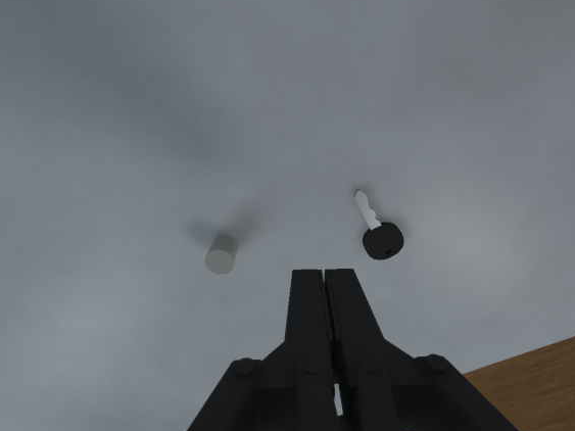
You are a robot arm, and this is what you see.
Query: Work out how far the cap @ 222,254 is from the camera's viewpoint. Report lengths in inches.
Result: I'd say 6.2 inches.
Query: What forward distance along the approach axis separates the fingertips from the key @ 378,232? Report lengths in inches.
Result: The key @ 378,232 is 2.4 inches ahead.
Query: Compute the left/right, up/down and forward/back components of the move to the spot at pixel 38,19, in the hand frame. Report lengths in inches.
Result: The spot at pixel 38,19 is 4.5 inches to the left, 3.7 inches up and 2.3 inches forward.
Query: Determine the left-right offset of the key @ 378,232 from the fingertips. Report lengths in inches.
Result: 1.5 inches to the right, more or less.
